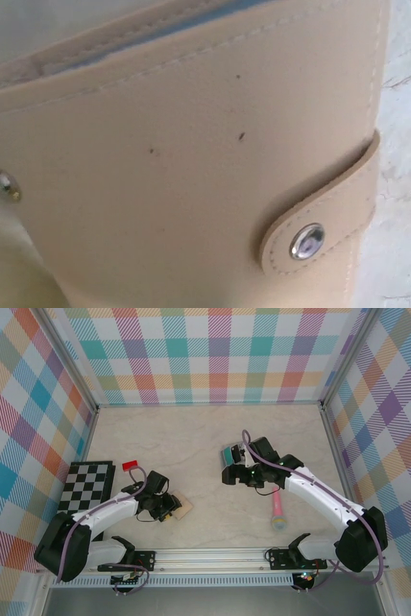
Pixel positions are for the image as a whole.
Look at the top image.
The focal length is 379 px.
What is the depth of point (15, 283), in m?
0.085
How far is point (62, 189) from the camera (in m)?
0.062
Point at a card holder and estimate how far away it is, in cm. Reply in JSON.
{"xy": [185, 196], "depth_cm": 7.0}
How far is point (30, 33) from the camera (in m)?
0.062
